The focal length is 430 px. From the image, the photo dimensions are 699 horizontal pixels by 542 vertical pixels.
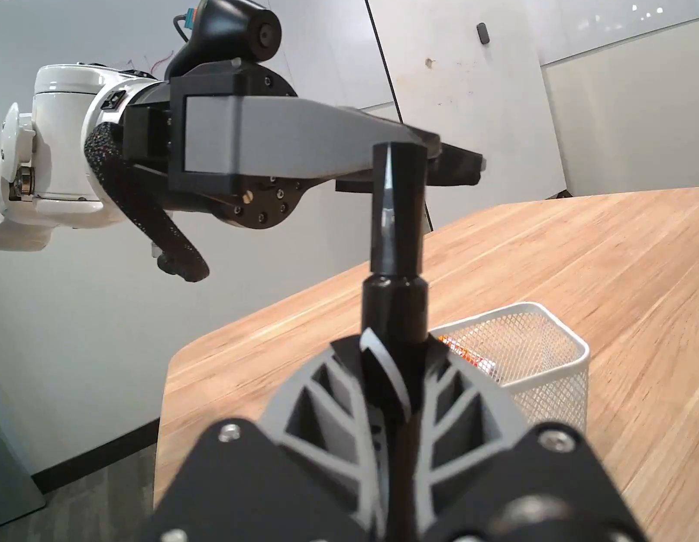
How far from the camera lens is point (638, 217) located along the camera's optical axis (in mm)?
699

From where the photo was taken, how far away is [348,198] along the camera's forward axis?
2.322 metres

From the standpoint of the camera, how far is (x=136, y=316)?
193.6 centimetres

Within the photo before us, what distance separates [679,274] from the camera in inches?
18.34

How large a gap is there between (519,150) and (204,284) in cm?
202.2

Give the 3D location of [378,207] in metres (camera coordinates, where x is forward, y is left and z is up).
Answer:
(0.110, -0.007, 0.017)

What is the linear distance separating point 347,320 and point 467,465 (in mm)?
629

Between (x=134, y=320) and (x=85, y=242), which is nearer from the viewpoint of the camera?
(x=85, y=242)

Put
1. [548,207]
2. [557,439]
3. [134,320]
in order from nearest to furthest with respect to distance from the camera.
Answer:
[557,439]
[548,207]
[134,320]

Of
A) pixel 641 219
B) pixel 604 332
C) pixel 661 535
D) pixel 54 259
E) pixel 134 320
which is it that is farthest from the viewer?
pixel 134 320

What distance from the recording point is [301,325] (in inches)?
29.38

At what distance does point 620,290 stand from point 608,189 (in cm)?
254.4

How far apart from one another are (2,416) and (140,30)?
1821 millimetres

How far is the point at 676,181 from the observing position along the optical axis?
7.054 ft

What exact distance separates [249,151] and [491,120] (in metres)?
2.609

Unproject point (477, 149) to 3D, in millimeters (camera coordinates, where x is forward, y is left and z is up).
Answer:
(2397, -755, 726)

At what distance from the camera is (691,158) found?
203.1 centimetres

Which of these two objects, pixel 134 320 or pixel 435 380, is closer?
pixel 435 380

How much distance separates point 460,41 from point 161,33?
5.234 ft

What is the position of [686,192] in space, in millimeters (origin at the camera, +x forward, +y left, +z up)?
(732, -678, 151)

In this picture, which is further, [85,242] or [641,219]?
[85,242]

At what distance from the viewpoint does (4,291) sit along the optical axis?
66.32 inches

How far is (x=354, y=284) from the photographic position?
872 millimetres
